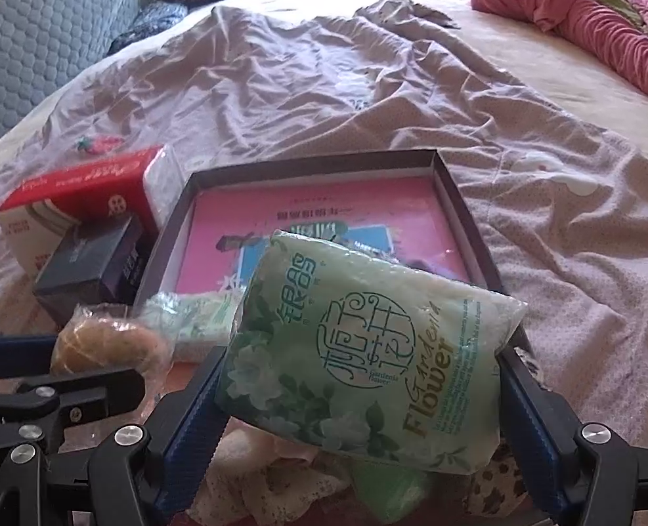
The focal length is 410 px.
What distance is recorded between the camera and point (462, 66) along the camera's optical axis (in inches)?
19.64

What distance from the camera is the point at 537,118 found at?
0.401 metres

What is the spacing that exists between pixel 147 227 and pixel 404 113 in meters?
0.296

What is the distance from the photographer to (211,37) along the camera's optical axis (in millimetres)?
657

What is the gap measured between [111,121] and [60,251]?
1.327 ft

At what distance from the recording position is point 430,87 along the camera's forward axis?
51.5 centimetres

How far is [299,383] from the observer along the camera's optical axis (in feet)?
0.322

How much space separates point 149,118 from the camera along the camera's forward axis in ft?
1.829

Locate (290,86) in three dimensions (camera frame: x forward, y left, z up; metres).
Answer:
(0.566, 0.055, 0.262)

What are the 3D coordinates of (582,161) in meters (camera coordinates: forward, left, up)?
(0.343, -0.262, 0.103)

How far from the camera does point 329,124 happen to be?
0.419 m

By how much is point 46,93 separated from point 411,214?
1090mm

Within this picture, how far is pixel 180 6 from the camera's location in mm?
1400

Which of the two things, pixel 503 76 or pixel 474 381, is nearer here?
pixel 474 381

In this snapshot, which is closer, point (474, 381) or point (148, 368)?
point (474, 381)

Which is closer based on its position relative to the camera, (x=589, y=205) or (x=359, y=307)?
(x=359, y=307)

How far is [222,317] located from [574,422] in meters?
0.185

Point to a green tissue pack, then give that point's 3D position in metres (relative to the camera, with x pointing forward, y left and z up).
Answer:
(374,347), at (0.096, -0.012, -0.020)
